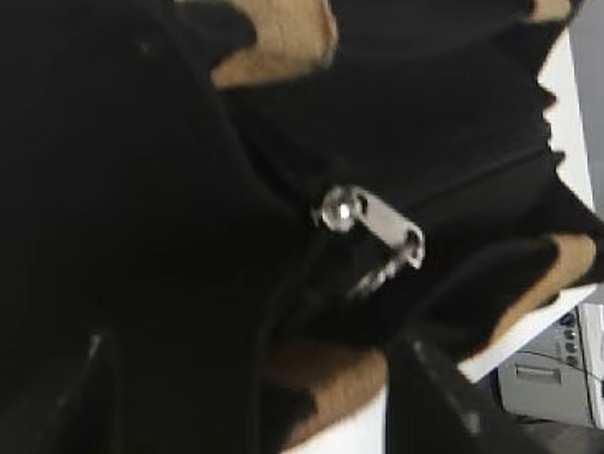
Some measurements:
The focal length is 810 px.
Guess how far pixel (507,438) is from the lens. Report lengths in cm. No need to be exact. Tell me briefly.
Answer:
About 9 cm.
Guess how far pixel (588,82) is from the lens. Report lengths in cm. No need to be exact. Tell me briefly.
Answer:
About 104 cm.
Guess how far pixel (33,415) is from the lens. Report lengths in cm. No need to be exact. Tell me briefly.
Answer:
About 9 cm.
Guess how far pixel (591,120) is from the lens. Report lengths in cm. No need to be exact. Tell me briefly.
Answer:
About 106 cm.
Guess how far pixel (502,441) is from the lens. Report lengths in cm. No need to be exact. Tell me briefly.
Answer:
About 9 cm.
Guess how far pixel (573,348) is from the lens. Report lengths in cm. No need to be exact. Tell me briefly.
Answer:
About 143 cm.
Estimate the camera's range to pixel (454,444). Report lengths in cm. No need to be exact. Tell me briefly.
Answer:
Approximately 9 cm.
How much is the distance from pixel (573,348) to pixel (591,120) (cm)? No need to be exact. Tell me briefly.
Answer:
I get 50 cm.
